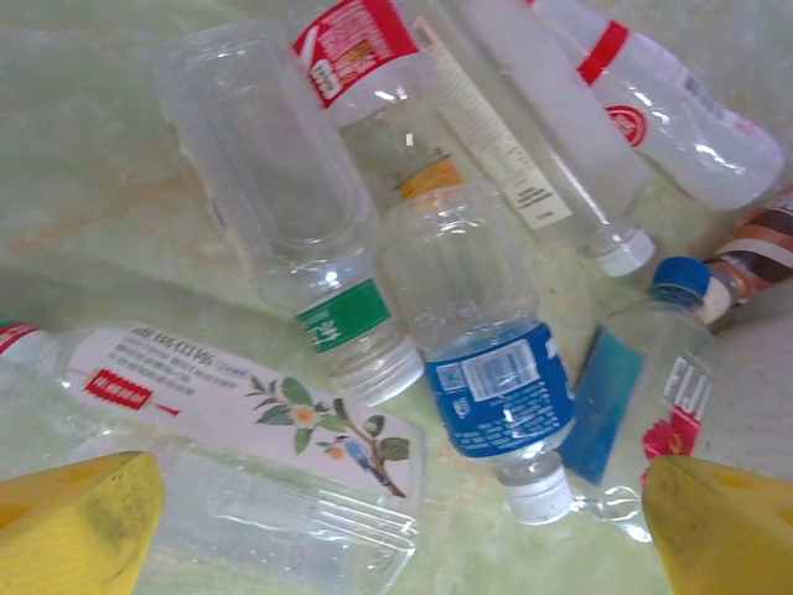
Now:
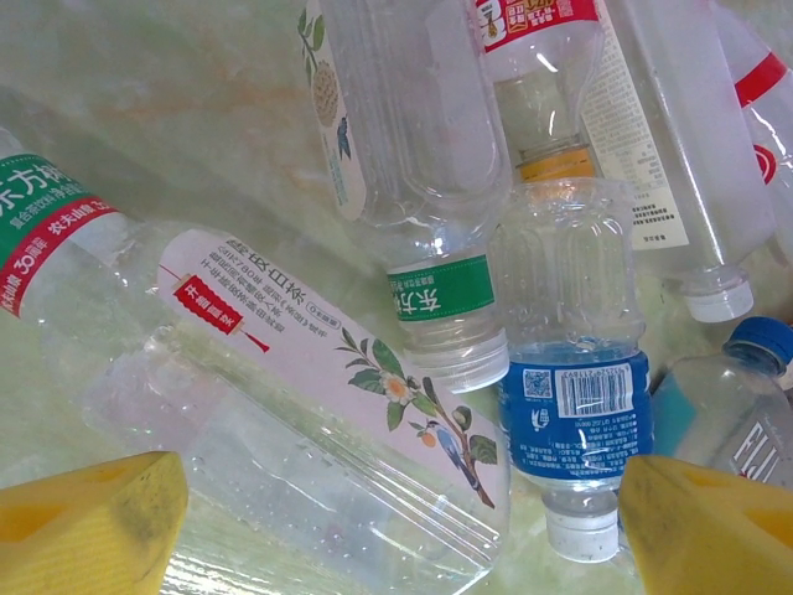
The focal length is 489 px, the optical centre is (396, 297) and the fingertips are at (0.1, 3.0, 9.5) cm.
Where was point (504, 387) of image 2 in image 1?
[432, 386]
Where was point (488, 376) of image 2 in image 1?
[403, 381]
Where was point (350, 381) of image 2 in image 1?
[257, 420]
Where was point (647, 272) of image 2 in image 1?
[557, 244]
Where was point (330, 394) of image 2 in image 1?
[239, 436]
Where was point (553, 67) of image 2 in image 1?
[395, 98]
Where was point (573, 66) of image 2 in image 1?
[411, 93]
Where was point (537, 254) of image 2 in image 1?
[421, 264]
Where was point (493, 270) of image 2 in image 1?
[389, 287]
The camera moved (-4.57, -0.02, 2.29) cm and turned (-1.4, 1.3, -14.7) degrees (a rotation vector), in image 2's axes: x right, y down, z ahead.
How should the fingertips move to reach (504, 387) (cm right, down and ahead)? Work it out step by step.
Match in image 1: (432, 386)
Lens distortion: small
Corrected for the turn = (432, 386) rotated by (1.4, -1.3, 14.7) degrees = (399, 379)
Disparity in x = 399 - 504 = -105 px
Pixels from centre = 399 - 396 = 3 px
Depth = (focal length × move right - pixels from centre × move ahead) / disparity = (489 × (-4.57) - 3 × 2.29) / (-105) = (-2234.73 - 6.87) / (-105) = -2241.6 / (-105) = 21.3 cm
Right of the camera = (x - centre x) × depth / focal length = (504 - 396) × 21.3 / 489 = 4.7 cm
Down from the camera = (y - centre y) × depth / focal length = (387 - 297) × 21.3 / 489 = 3.9 cm
From the fingertips = (right, down, depth) - fingertips = (4.7, 3.9, 21.3) - (0.1, 3.0, 9.5) = (4.6, 0.9, 11.8) cm
Is that point where the fingertips would close? no
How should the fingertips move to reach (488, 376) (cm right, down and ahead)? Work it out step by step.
Match in image 1: (403, 381)
Lens distortion: small
Corrected for the turn = (403, 381) rotated by (1.4, -1.3, 14.7) degrees = (372, 367)
Disparity in x = 372 - 488 = -116 px
Pixels from centre = 372 - 396 = -24 px
Depth = (focal length × move right - pixels from centre × move ahead) / disparity = (489 × (-4.57) - (-24) × 2.29) / (-116) = (-2234.73 - (-54.96)) / (-116) = -2179.77 / (-116) = 18.8 cm
Right of the camera = (x - centre x) × depth / focal length = (488 - 396) × 18.8 / 489 = 3.5 cm
Down from the camera = (y - centre y) × depth / focal length = (376 - 297) × 18.8 / 489 = 3.0 cm
From the fingertips = (right, down, depth) - fingertips = (3.5, 3.0, 18.8) - (0.1, 3.0, 9.5) = (3.4, 0.0, 9.3) cm
Is that point where the fingertips would close? no
